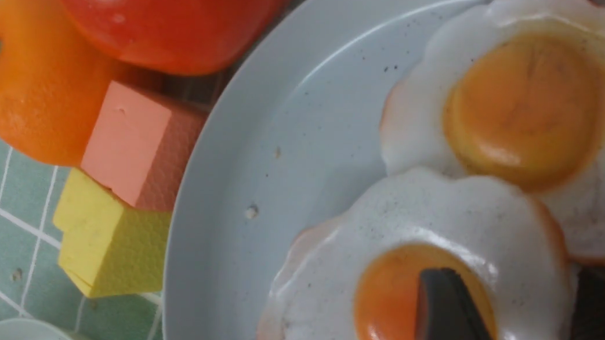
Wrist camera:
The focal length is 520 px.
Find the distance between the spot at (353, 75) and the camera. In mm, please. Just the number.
167

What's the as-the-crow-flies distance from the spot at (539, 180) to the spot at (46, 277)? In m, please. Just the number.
0.233

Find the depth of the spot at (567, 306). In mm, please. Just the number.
110

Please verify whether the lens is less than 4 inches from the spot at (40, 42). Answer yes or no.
No

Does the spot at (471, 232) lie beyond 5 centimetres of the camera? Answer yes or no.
Yes

